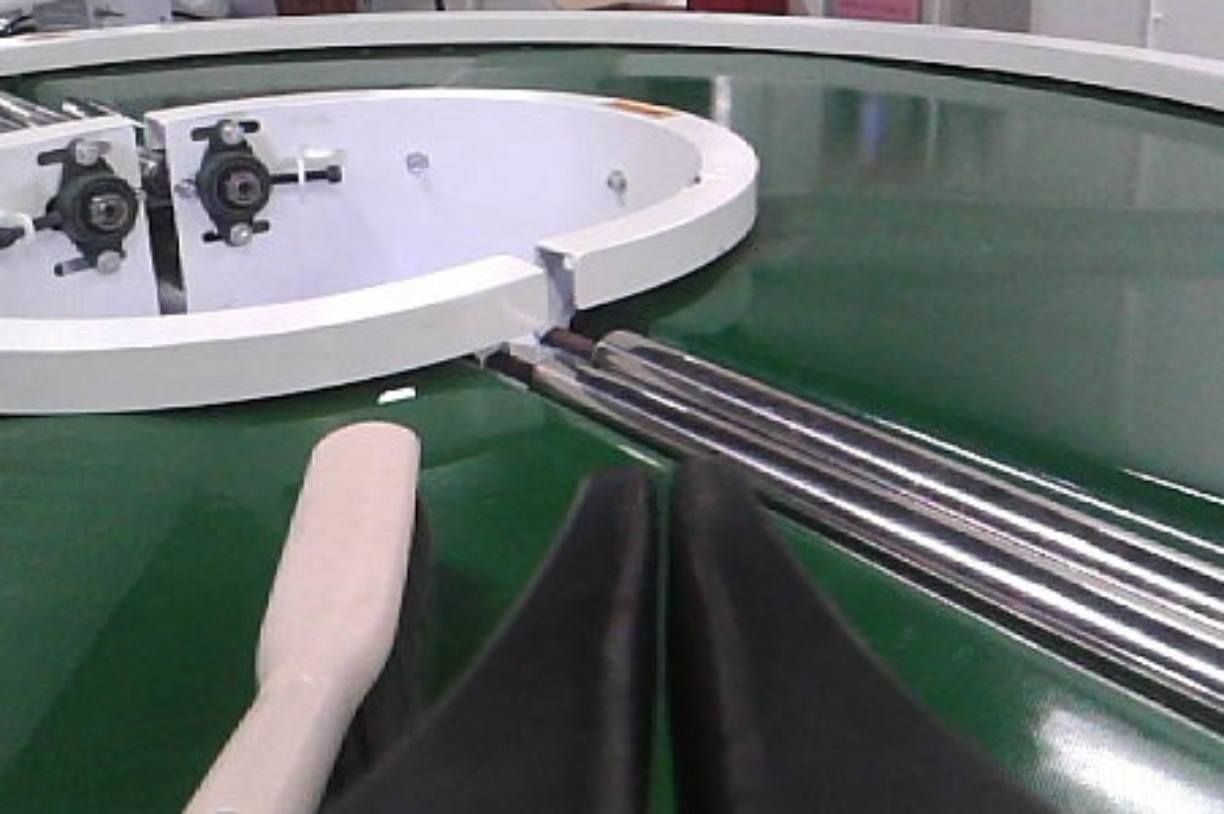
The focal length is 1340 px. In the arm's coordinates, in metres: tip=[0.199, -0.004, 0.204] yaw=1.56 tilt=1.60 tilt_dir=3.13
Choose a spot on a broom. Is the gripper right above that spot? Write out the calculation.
Broom: pixel (324, 611)
Spot straight below the gripper: below the image
Error right in the image ≈ -0.089 m
Error up in the image ≈ 0.206 m
Image right, in the arm's axes = (cos(yaw), sin(yaw)) = (cos(1.56), sin(1.56)) = (0.011, 1.000)
Image up, in the arm's axes = (-sin(yaw), cos(yaw)) = (-1.000, 0.011)
Move = error right × image right + error up × image up = -0.089 × (0.011, 1.000) + 0.206 × (-1.000, 0.011) = (-0.207, -0.087) m
Target = tip + move = (0.199, -0.004) + (-0.207, -0.087) = (-0.008, -0.091) m
Length of the move = √((-0.207)² + (-0.087)²) = 0.225 m
Lined up (within 0.02 m)? 0.225 ≥ 0.02, so no
